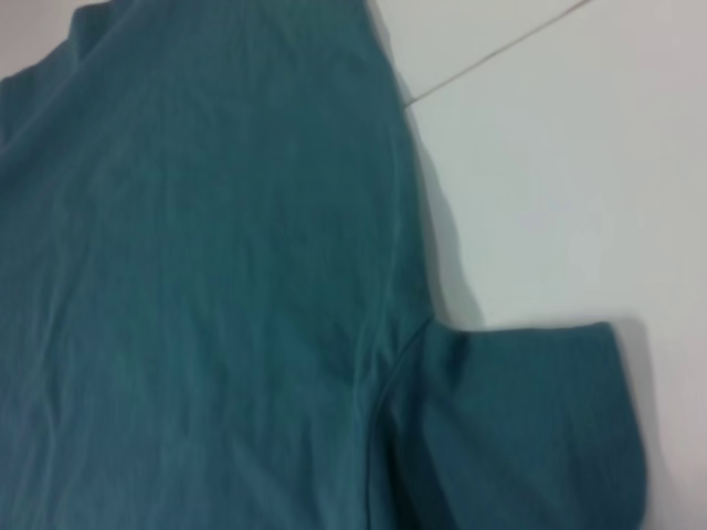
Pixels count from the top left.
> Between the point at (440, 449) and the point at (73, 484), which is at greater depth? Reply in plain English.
The point at (73, 484), it's more distant.
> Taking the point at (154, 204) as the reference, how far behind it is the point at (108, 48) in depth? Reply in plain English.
10.5 cm behind.
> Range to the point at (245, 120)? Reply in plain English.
40.8 cm from the camera.
